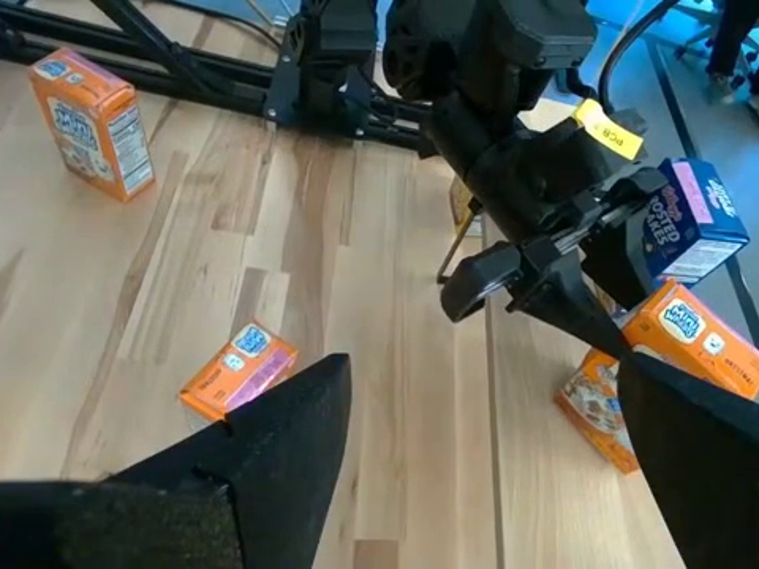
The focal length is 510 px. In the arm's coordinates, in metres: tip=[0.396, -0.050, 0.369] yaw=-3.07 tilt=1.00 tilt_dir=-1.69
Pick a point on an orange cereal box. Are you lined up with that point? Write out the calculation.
Orange cereal box: at (683, 342)
Where the gripper would land if lowered vertically: below the image
Gap right in the image ~ 0.156 m
Gap up in the image ~ 0.087 m
Image right, in the arm's axes = (cos(yaw), sin(yaw)) = (cos(-3.07), sin(-3.07)) = (-0.997, -0.072)
Image up, in the arm's axes = (-sin(yaw), cos(yaw)) = (0.072, -0.997)
Move = gap right * image right + gap up * image up = 0.156 * (-0.997, -0.072) + 0.087 * (0.072, -0.997) = (-0.149, -0.098) m
Goal = tip + move = (0.396, -0.050) + (-0.149, -0.098) = (0.247, -0.148) m
Distance to move = sqrt((-0.149)**2 + (-0.098)**2) = 0.178 m
Lined up (within 0.02 m)? 0.178 >= 0.02, so no
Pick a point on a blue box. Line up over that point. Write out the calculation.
Blue box: at (688, 222)
Where the gripper would land if lowered vertically: below the image
Gap right in the image ~ 0.193 m
Gap up in the image ~ 0.188 m
Image right, in the arm's axes = (cos(yaw), sin(yaw)) = (cos(-3.07), sin(-3.07)) = (-0.997, -0.072)
Image up, in the arm's axes = (-sin(yaw), cos(yaw)) = (0.072, -0.997)
Move = gap right * image right + gap up * image up = 0.193 * (-0.997, -0.072) + 0.188 * (0.072, -0.997) = (-0.179, -0.201) m
Goal = tip + move = (0.396, -0.050) + (-0.179, -0.201) = (0.217, -0.251) m
Distance to move = sqrt((-0.179)**2 + (-0.201)**2) = 0.269 m
Lined up to begin with (within 0.02 m)? 0.269 >= 0.02, so no
